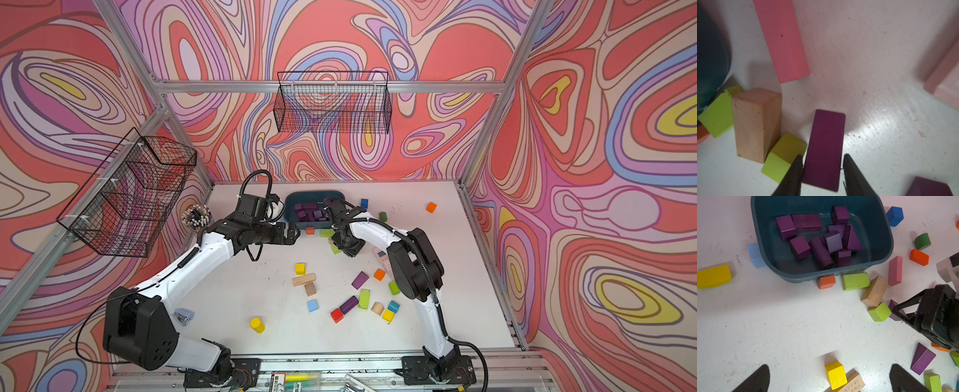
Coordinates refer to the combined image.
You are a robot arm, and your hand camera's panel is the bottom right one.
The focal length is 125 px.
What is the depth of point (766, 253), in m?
0.196
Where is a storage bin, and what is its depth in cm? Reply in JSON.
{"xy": [766, 221], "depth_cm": 23.8}
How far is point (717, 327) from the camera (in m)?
0.206
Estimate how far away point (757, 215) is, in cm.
19.0
